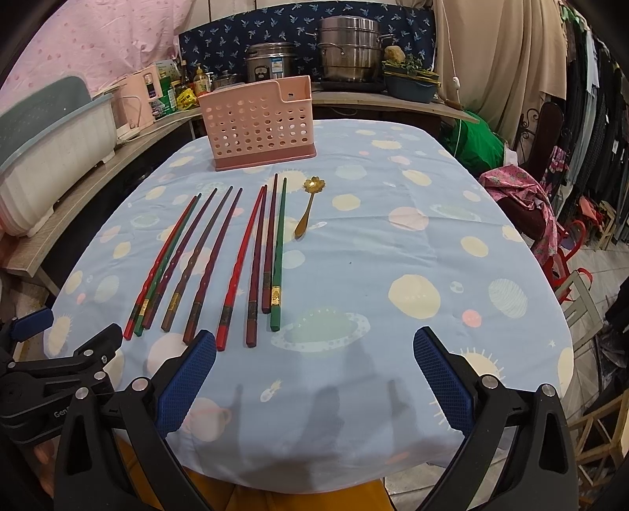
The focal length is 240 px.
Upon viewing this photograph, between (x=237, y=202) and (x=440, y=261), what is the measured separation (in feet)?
0.855

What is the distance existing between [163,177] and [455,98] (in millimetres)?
1228

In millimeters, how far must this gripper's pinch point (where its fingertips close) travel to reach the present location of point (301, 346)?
53

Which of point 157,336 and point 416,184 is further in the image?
point 416,184

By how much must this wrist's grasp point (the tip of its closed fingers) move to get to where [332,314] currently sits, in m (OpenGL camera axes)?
(0.012, -0.003, -0.062)

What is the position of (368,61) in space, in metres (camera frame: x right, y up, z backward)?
(0.214, 0.837, -0.727)

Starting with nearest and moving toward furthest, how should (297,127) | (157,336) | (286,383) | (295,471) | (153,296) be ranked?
(295,471) → (286,383) → (157,336) → (153,296) → (297,127)

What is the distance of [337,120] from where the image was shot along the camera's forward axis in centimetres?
56.8

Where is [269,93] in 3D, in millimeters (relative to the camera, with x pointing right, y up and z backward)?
(-71, 261, -301)

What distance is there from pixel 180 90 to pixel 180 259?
3.788 ft

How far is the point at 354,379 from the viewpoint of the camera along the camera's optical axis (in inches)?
6.08

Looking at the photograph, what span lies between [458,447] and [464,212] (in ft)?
0.900

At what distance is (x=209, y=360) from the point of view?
3.92 inches

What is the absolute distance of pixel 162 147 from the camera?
2.131 feet

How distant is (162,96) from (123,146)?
1.011 feet

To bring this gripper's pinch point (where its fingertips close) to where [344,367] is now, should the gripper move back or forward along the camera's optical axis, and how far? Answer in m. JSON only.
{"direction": "forward", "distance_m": 0.032}

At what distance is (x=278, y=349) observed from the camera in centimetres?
17.3

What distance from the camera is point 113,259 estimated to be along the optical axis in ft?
0.835

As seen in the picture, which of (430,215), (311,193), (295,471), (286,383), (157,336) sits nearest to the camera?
(295,471)

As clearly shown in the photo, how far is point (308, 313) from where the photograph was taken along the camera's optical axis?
0.194m

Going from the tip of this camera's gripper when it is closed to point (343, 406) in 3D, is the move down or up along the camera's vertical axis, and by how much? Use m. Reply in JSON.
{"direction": "down", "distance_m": 0.058}

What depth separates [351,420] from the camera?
13.5cm

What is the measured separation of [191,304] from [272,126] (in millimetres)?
298

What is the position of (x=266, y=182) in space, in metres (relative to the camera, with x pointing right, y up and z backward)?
(-0.073, 0.121, -0.343)

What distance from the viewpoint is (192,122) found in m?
0.722

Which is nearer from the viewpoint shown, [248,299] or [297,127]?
[248,299]

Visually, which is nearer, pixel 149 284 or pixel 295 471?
pixel 295 471
